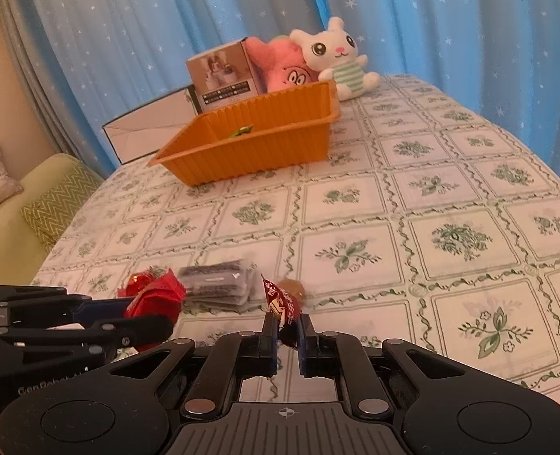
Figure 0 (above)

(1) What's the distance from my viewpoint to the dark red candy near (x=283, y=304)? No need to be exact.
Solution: About 15 cm.
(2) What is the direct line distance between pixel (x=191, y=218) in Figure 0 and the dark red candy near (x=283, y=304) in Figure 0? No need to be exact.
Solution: About 26 cm.
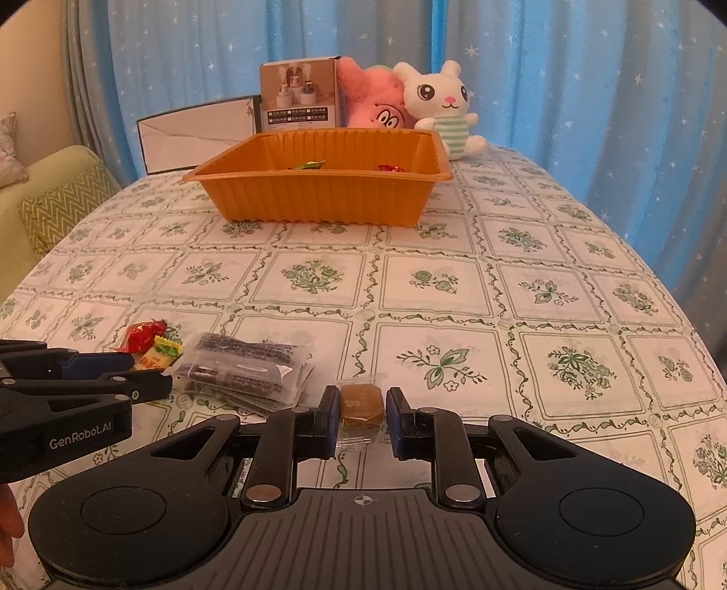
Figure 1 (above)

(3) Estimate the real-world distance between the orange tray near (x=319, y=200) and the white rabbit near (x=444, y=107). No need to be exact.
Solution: About 32 cm.
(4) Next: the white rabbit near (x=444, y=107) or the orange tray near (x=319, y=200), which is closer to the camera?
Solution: The orange tray.
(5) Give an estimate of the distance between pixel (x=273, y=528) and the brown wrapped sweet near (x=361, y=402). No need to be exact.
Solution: About 9 cm.
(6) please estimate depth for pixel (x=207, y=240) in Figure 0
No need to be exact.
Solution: About 33 cm.
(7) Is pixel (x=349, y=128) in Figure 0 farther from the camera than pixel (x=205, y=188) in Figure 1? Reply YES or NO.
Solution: YES.
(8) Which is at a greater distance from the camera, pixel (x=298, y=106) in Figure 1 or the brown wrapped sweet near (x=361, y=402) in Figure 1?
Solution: Pixel (x=298, y=106) in Figure 1.
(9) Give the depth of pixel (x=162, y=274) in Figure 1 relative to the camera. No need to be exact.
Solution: About 29 cm.
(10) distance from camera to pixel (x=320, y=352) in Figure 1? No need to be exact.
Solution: About 22 cm.
